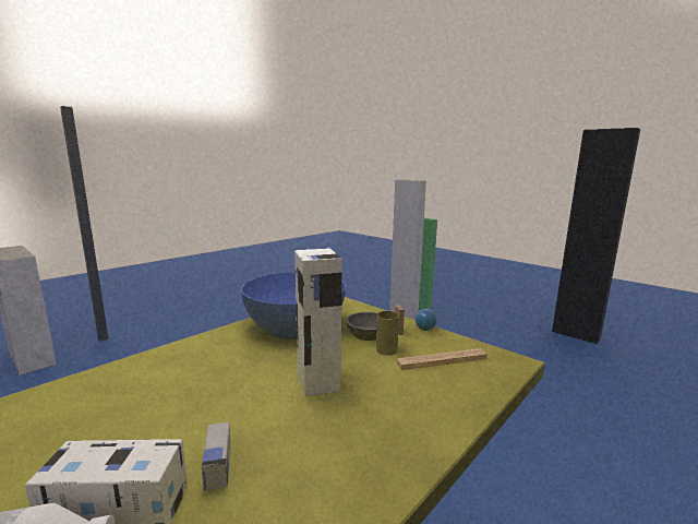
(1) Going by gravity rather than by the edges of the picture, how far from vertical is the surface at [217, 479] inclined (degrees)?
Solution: 0°
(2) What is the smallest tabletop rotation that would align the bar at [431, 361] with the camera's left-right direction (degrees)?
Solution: 15°
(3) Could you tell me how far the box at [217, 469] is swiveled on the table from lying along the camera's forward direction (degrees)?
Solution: 14°
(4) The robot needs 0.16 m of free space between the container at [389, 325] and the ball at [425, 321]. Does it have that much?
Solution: nope
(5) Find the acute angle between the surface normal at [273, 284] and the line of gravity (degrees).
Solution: 78°
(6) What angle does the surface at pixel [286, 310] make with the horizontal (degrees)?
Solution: 85°
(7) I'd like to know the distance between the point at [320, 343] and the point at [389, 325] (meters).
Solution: 0.16 m
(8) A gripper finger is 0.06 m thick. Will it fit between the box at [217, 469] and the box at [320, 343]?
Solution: yep
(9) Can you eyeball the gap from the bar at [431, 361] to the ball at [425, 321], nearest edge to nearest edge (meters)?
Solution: 0.09 m
